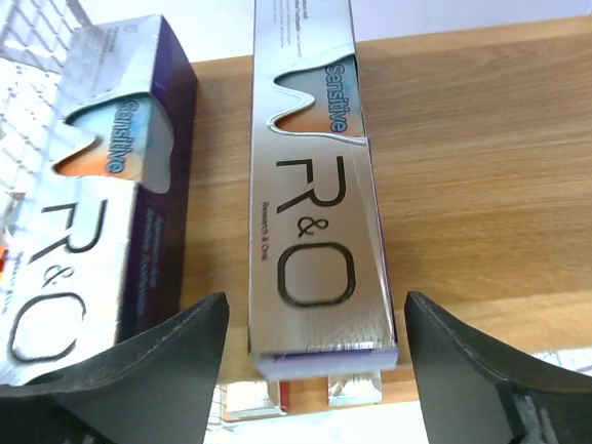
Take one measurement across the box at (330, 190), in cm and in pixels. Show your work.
Real size: about 4.6 cm
Endpoints: (250, 190), (375, 190)
Size in the image = 375 - 250 = 125 px
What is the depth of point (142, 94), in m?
0.178
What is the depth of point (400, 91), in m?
0.219
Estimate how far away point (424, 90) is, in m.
0.219
